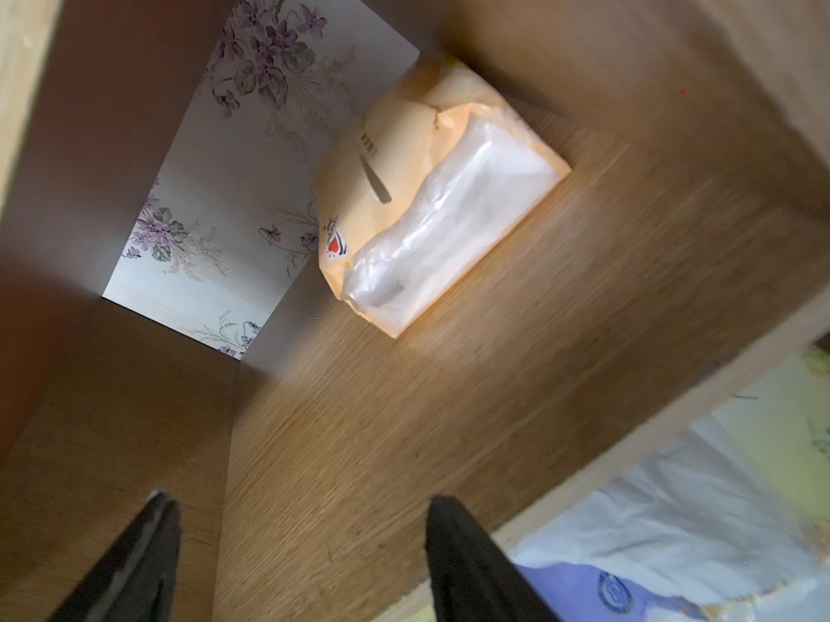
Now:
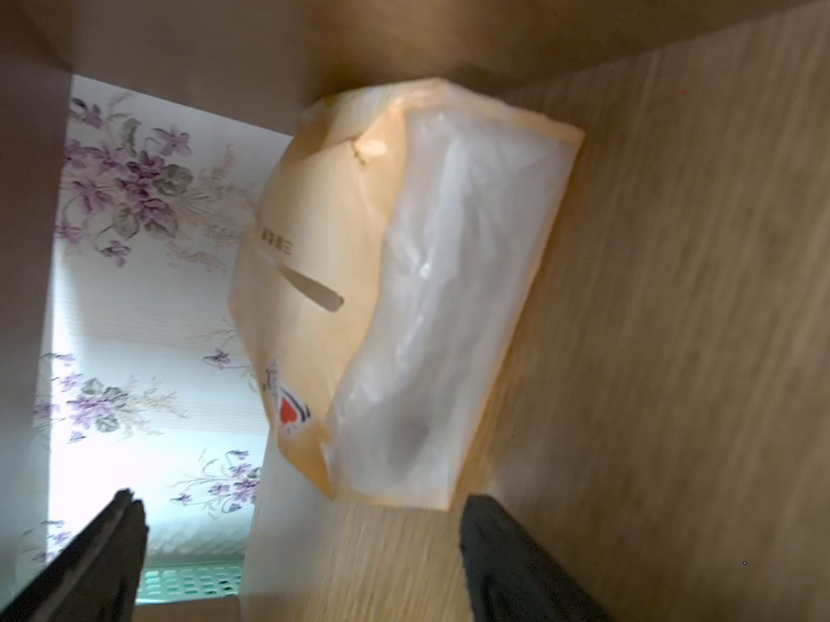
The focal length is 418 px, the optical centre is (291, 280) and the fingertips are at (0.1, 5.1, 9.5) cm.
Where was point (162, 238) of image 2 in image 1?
[269, 106]
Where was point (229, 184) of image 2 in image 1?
[341, 80]
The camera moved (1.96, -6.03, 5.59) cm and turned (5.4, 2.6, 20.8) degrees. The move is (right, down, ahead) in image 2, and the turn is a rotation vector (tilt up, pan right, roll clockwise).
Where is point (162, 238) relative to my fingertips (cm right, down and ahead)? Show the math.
Same point in image 1: (269, 106)
Lens distortion: small, but non-square pixels can throw off triangulation
Estimated depth ≈ 32.6 cm
Right of the camera ≈ -10.0 cm
Down from the camera ≈ -3.1 cm
Offset = (right, down, depth) − fingertips = (-10.0, -3.1, 32.6) − (0.1, 5.1, 9.5) = (-10.1, -8.2, 23.1) cm
Would closing now pinch that exact spot? no
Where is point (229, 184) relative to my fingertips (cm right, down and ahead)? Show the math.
Same point in image 1: (341, 80)
Lens distortion: small, but non-square pixels can throw off triangulation
Estimated depth ≈ 31.4 cm
Right of the camera ≈ -4.7 cm
Down from the camera ≈ -6.7 cm
Offset = (right, down, depth) − fingertips = (-4.7, -6.7, 31.4) − (0.1, 5.1, 9.5) = (-4.8, -11.8, 21.9) cm
Would closing now pinch that exact spot? no
